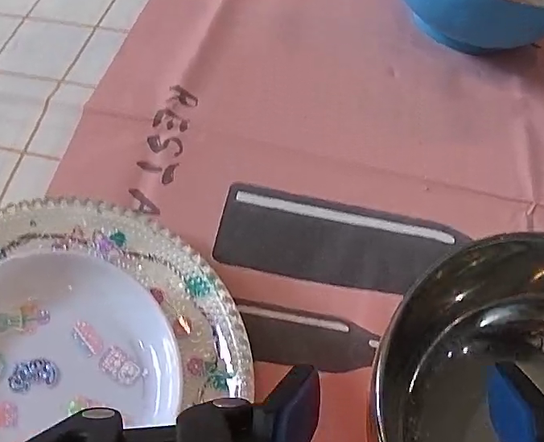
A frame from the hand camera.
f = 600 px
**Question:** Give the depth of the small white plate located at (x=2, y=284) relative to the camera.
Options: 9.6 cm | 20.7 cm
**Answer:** 20.7 cm

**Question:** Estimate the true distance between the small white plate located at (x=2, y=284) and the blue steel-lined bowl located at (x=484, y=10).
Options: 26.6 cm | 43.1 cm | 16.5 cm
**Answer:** 26.6 cm

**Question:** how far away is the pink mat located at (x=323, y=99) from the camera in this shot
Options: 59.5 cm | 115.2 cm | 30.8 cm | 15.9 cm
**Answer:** 30.8 cm

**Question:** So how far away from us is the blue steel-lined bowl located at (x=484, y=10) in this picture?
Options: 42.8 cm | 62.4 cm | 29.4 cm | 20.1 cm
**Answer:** 29.4 cm

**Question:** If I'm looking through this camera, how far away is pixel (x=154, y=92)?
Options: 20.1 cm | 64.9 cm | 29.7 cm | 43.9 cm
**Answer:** 29.7 cm

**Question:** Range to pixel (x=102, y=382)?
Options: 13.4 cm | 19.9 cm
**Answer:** 19.9 cm

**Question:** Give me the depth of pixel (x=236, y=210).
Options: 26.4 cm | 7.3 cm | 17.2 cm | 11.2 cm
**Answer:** 26.4 cm

